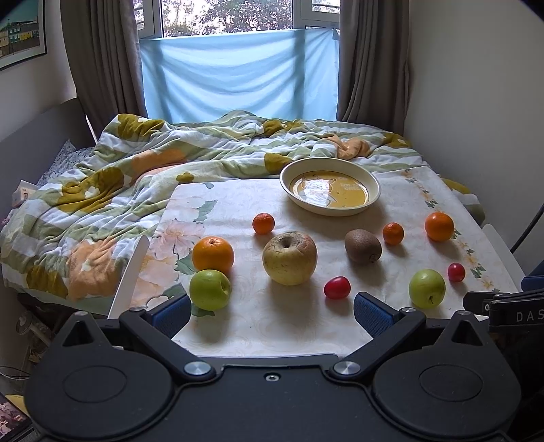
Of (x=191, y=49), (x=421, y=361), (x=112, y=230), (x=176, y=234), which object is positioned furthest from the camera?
(x=191, y=49)

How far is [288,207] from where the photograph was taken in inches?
18.30

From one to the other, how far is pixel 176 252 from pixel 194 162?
2.022 ft

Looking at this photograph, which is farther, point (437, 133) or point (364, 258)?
point (437, 133)

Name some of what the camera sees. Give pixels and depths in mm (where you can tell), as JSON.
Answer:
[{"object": "black mount", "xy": [516, 314]}, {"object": "orange", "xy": [213, 255], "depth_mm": 326}]

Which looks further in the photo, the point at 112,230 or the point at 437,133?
the point at 437,133

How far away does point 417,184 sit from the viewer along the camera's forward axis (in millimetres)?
533

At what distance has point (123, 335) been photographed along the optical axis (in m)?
0.08

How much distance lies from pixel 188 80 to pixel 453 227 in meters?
1.65

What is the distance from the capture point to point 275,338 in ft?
0.92

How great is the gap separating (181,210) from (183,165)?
19.55 inches

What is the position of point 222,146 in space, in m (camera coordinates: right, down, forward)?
(-0.218, -0.391, 1.031)

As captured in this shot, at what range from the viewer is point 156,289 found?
330 mm

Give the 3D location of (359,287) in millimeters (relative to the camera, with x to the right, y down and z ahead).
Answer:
(118, 69, 329)

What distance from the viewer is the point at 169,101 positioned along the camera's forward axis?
56.23 inches

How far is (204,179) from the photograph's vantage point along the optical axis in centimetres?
86.0

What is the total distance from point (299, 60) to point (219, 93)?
56.6 centimetres

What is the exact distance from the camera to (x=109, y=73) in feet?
3.40
